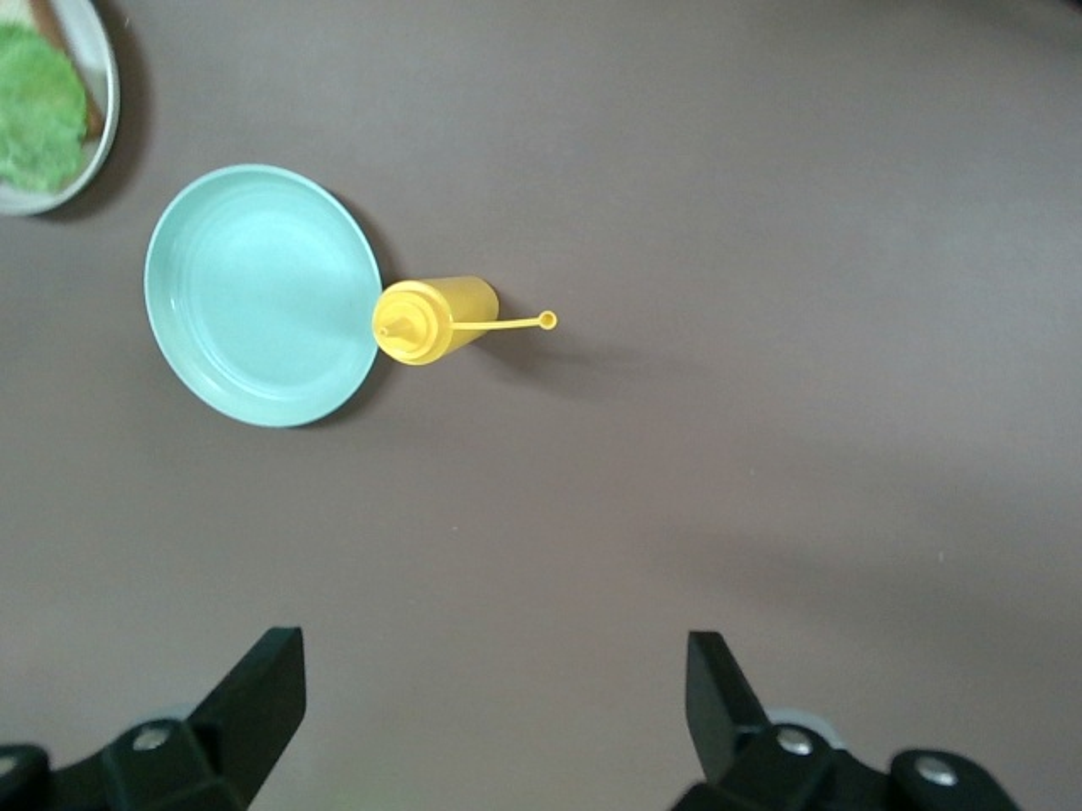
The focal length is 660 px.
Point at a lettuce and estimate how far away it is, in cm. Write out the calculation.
Location: (43, 97)
Endpoints: (43, 38), (43, 190)
Span in pixels = 190 - 38 = 152 px
Real span ≈ 10.9 cm
Depth = focal length × real span / span in pixels = 660 × 10.9 / 152 = 47.3 cm
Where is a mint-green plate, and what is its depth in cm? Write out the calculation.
Location: (261, 283)
Endpoints: (251, 422), (272, 168)
Span in pixels = √((272 - 251)² + (422 - 168)²) = 255 px
Real span ≈ 20.0 cm
Depth = focal length × real span / span in pixels = 660 × 20.0 / 255 = 51.8 cm
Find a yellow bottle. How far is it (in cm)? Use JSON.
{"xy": [423, 320], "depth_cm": 35.8}
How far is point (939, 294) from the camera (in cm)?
45.0
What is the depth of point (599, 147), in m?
0.463
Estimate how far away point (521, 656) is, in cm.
56.5
